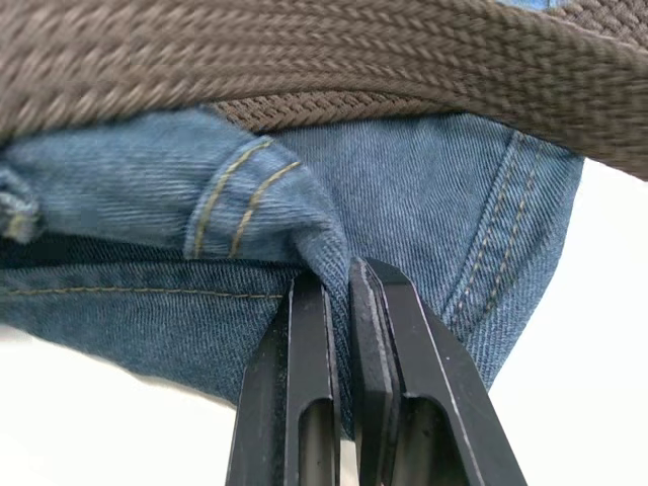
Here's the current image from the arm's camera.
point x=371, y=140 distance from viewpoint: 131 millimeters.
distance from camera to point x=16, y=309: 106 millimeters.
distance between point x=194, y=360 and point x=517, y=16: 141 millimeters.
